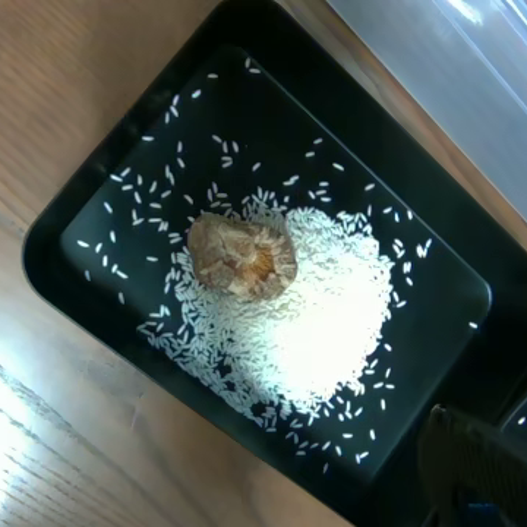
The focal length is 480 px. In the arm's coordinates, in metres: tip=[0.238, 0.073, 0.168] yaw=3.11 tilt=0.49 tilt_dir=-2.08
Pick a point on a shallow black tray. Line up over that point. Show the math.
Shallow black tray: at (293, 103)
Where the gripper would land: (121, 318)
Error right in the picture: about 0.100 m
Error up in the picture: about 0.126 m
Picture right, in the arm's axes = (cos(yaw), sin(yaw)) = (cos(3.11), sin(3.11)) = (-1.000, 0.032)
Picture up, in the arm's axes = (-sin(yaw), cos(yaw)) = (-0.032, -1.000)
Move = error right * picture right + error up * picture up = 0.100 * (-1.000, 0.032) + 0.126 * (-0.032, -1.000) = (-0.104, -0.123) m
Goal = tip + move = (0.238, 0.073) + (-0.104, -0.123) = (0.134, -0.050) m
Distance to move = sqrt((-0.104)^2 + (-0.123)^2) = 0.161 m
Lined up before moving (within 0.02 m)? 0.161 >= 0.02, so no
